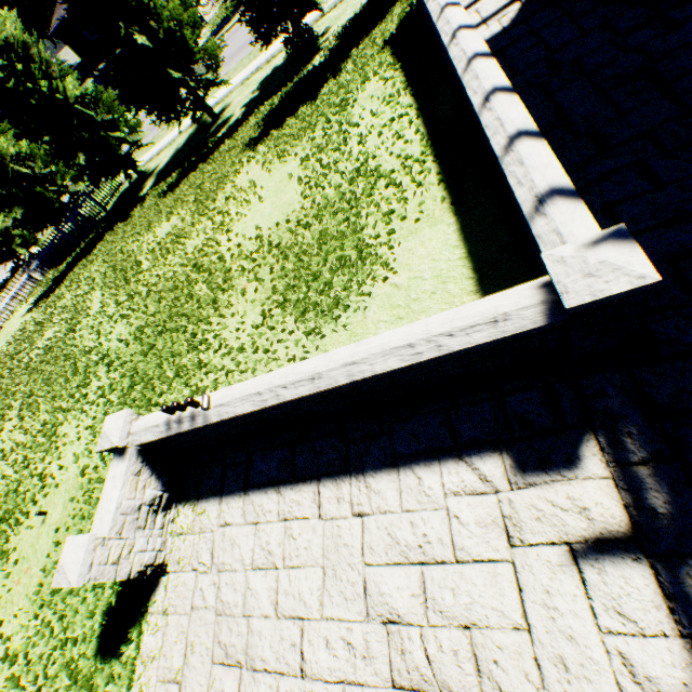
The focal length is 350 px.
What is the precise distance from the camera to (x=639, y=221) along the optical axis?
9.75ft

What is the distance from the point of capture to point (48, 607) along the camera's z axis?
4.85 meters

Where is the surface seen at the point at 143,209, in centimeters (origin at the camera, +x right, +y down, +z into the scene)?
(-781, -527, 1333)

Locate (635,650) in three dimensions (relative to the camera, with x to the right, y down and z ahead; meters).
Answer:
(1.65, 1.74, 1.98)

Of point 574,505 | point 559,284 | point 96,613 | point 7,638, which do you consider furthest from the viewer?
point 7,638

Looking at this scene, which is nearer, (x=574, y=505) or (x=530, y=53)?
(x=574, y=505)

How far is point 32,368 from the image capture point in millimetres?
10023

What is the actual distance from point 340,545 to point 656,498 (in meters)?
2.37

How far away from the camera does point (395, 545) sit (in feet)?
9.43

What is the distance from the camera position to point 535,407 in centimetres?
278

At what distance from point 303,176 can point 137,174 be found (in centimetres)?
1685

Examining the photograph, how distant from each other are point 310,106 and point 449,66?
5.08 metres

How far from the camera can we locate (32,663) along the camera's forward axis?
4.56 meters

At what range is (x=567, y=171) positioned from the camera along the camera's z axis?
3.55m

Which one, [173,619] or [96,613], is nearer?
[173,619]

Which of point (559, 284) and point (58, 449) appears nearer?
point (559, 284)

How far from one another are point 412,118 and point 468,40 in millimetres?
1676

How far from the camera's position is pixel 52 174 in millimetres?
18406

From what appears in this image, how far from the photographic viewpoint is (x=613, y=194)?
3.19m

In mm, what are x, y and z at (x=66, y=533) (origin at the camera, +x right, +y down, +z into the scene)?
(-4383, 2942, 5426)

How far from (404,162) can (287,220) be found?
223cm

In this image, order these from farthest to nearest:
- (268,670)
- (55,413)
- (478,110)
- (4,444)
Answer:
(4,444)
(55,413)
(478,110)
(268,670)

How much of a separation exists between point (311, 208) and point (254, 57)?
1691 centimetres
